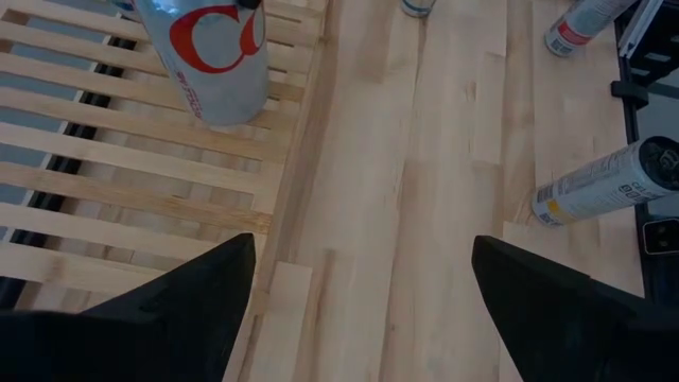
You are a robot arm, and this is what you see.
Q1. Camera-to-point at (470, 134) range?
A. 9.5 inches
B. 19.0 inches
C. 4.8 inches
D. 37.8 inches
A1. B

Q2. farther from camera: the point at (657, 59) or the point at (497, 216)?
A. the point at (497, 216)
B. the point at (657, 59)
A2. B

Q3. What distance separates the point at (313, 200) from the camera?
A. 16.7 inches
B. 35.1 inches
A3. A

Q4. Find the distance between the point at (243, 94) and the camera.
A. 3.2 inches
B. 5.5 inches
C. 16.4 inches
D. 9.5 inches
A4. D

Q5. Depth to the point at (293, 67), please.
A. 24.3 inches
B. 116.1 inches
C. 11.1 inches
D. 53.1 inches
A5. C

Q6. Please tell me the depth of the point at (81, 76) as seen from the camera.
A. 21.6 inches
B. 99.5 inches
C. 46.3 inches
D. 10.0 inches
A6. D

